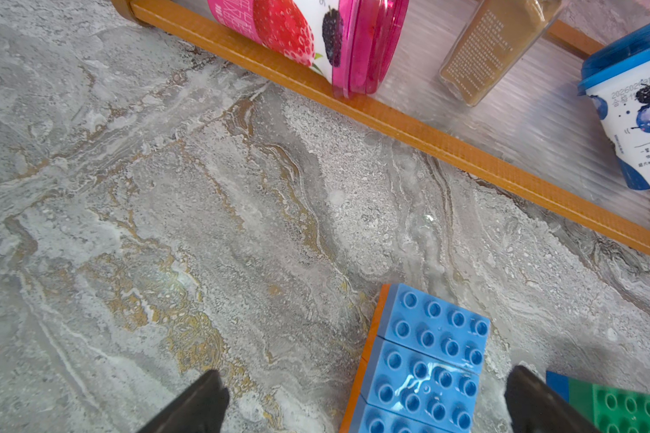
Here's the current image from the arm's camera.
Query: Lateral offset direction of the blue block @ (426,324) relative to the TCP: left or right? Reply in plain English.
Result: Relative to the end effector, the blue block @ (426,324) falls on the right.
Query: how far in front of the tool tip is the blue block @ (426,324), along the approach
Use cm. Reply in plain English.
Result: In the pointing direction, the distance still to close between the jaws and the blue block @ (426,324) is 6.5 cm.
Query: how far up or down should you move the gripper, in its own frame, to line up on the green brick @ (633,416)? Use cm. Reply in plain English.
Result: The TCP, moving up or down in the end effector's frame to center on the green brick @ (633,416), needs to go 10.8 cm down.
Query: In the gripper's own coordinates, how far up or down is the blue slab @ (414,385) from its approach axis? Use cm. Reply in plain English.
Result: For the arm to point straight at the blue slab @ (414,385), its up/down shift in the gripper's frame is 6.6 cm down.
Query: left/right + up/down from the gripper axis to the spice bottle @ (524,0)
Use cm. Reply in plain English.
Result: Aligning the claw with the spice bottle @ (524,0) in the gripper frame takes 9.0 cm right and 11.6 cm up.
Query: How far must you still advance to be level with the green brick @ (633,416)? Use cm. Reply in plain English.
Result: Along where the gripper points, the separation between its tips and the green brick @ (633,416) is 5.2 cm.
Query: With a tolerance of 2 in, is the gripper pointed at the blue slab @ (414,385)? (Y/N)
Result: N.
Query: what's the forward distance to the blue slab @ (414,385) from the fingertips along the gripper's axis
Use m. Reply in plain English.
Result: Measured along the approach axis, the fingertips are short of the blue slab @ (414,385) by 0.044 m.
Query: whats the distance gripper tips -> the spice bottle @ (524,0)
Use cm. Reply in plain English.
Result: The straight-line distance between the gripper tips and the spice bottle @ (524,0) is 20.1 cm.
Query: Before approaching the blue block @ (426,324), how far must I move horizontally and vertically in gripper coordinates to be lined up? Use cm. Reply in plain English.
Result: To center the blue block @ (426,324) on the tool axis, the gripper moves 3.5 cm right and 4.4 cm down.
